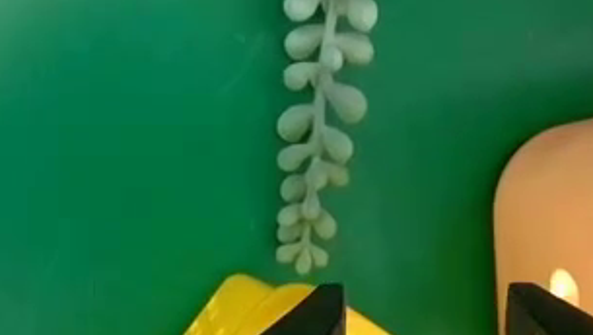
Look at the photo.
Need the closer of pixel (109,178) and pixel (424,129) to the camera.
The closer one is pixel (109,178).
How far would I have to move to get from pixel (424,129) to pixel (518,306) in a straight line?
It comes to 9.7 cm.
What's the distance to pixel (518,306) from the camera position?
Close to 9.0 cm.
